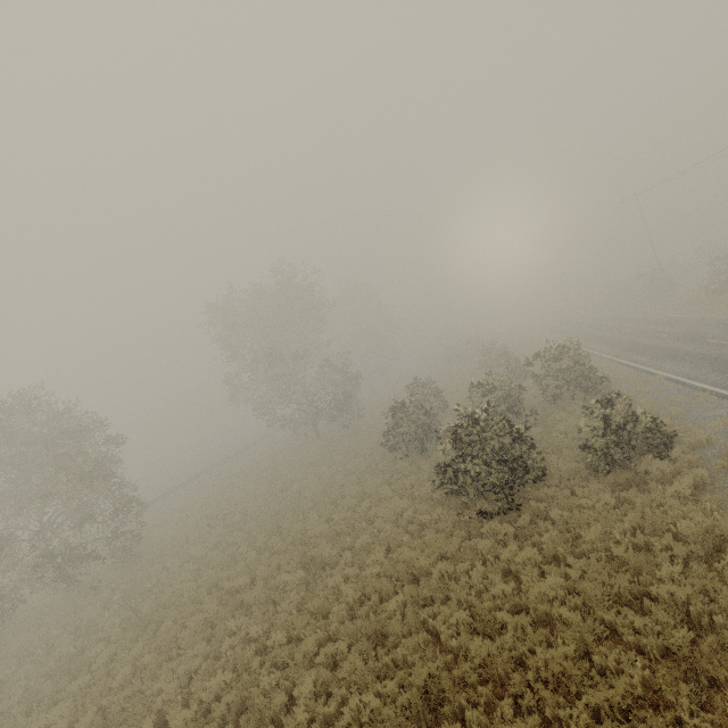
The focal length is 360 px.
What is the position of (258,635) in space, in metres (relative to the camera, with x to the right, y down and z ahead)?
(-3.11, 8.01, 10.74)

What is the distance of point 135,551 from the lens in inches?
933

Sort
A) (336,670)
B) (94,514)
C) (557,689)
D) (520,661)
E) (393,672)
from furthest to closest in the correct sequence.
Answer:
(94,514), (336,670), (393,672), (520,661), (557,689)

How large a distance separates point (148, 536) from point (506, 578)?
86.9 feet

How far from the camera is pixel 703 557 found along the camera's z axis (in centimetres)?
778

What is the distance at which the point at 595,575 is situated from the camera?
26.6 feet

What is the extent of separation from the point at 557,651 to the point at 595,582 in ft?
5.72

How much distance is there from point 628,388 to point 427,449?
10.8m

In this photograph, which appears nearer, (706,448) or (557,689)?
(557,689)

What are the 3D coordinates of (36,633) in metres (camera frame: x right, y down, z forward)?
(-15.22, 12.52, 16.94)

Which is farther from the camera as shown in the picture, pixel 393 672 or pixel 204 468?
pixel 204 468

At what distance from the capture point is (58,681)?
12.9 m

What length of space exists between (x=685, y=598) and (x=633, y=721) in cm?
261

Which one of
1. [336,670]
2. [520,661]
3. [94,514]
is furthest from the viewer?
[94,514]

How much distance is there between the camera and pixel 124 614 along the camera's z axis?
15.2m

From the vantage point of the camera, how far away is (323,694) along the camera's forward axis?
8180 millimetres

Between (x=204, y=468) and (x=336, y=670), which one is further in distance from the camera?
(x=204, y=468)

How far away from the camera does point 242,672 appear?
32.1 feet

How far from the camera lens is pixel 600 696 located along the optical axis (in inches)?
224

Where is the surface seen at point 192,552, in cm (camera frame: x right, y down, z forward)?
(-900, 990, 1914)
